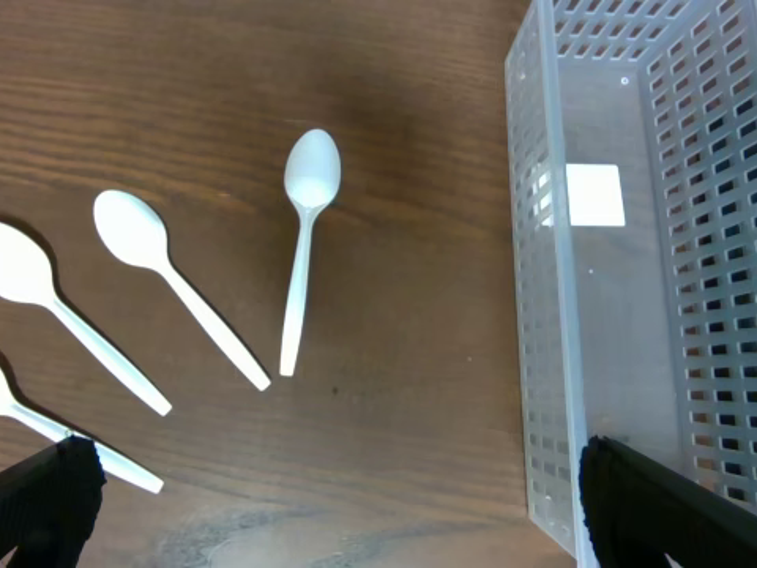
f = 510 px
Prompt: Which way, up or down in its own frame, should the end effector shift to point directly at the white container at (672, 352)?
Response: Down.

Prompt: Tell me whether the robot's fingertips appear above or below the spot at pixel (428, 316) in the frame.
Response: Below.

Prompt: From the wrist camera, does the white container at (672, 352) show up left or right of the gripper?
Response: Right.

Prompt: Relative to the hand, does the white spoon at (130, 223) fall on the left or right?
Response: Left.

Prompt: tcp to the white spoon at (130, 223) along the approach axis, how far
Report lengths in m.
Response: 0.245 m.

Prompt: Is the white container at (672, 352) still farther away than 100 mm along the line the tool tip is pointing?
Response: Yes.

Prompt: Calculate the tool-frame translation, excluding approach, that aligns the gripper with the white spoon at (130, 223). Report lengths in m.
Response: 0.133 m left, 0.038 m down.

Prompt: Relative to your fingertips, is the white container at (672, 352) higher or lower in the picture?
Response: Higher.

